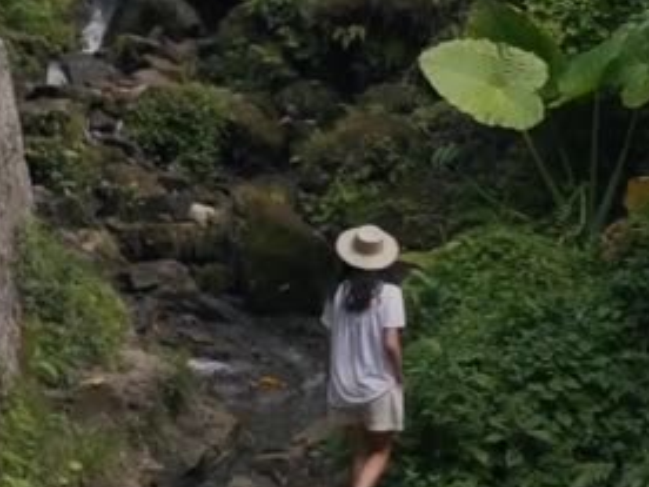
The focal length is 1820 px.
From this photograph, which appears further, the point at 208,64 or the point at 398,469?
the point at 208,64

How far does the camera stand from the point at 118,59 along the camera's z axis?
638 inches

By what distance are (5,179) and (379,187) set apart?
349cm

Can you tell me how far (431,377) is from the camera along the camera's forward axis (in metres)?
8.64

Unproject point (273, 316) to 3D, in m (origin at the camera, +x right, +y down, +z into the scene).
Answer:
(-0.36, 0.52, 13.02)

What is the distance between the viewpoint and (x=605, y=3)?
473 inches

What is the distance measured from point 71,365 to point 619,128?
12.1ft

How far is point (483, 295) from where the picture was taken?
32.1 feet

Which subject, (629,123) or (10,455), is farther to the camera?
(629,123)

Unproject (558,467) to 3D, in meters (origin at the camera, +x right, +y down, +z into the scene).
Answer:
(1.06, 1.01, 8.26)

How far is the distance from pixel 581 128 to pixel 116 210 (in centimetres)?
401

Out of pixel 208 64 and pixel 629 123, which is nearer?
pixel 629 123

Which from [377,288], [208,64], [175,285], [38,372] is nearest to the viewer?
[377,288]

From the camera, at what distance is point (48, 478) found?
9.19 m

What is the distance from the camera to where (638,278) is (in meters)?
9.23

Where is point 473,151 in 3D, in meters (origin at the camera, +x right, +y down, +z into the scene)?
(1.01, -0.62, 12.27)

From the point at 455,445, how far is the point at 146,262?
17.5 ft

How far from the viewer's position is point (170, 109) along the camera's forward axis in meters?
14.9

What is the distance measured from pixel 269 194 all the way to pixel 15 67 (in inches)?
110

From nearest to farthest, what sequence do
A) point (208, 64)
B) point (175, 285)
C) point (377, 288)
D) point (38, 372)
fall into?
point (377, 288)
point (38, 372)
point (175, 285)
point (208, 64)

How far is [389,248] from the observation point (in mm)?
8087

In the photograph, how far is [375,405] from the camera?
805cm

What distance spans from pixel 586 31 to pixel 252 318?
312cm
